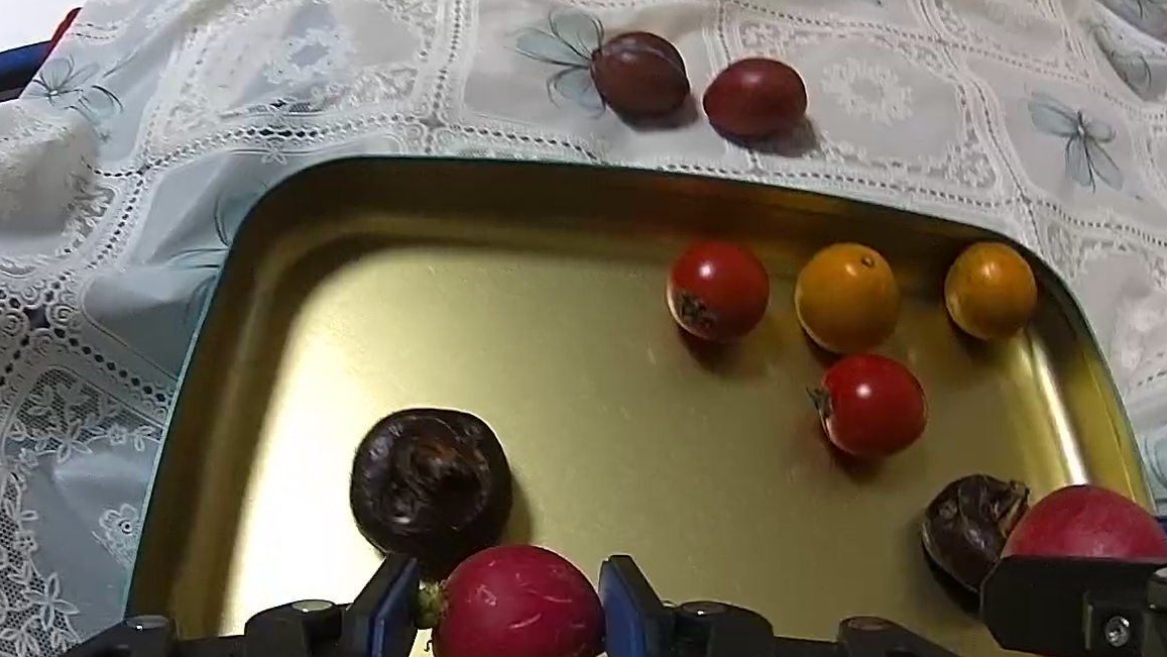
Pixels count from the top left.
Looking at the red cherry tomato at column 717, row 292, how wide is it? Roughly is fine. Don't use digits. thirty-three millimetres
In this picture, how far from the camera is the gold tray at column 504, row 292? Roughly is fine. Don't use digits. two hundred fifty-five millimetres
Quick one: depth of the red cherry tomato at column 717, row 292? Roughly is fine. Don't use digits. two hundred twenty-nine millimetres
